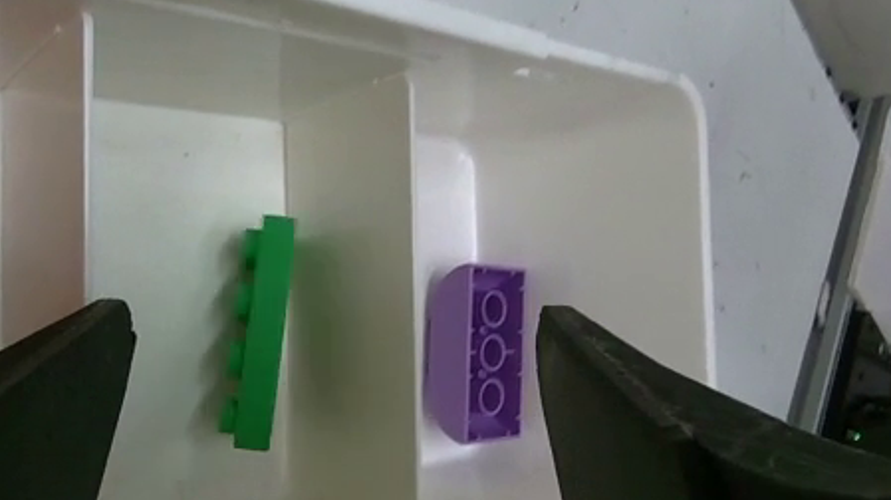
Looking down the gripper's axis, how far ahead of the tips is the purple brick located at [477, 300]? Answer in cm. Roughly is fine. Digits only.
8
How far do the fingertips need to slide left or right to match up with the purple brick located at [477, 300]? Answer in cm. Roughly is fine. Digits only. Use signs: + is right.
5
